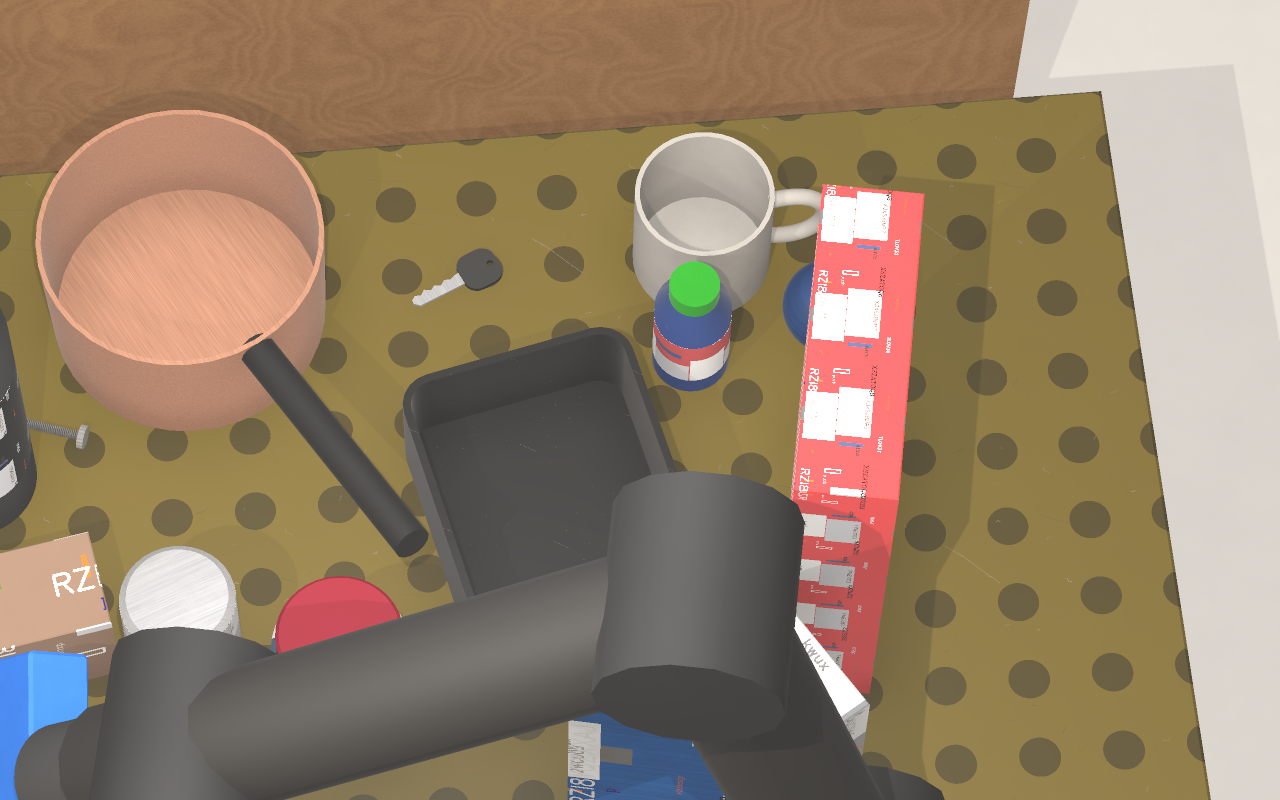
By my estimate, the pot at x=199, y=287 is 3.2 m from the camera.
Looking through the camera, the box at x=854, y=415 is about 2.8 m away.
In camera coordinates, the key at x=466, y=275 has a depth of 3.2 m.
The bolt at x=62, y=431 sits 3.1 m from the camera.
The direct distance between the box at x=854, y=415 and the spot at x=1057, y=793 works out to 0.3 m.
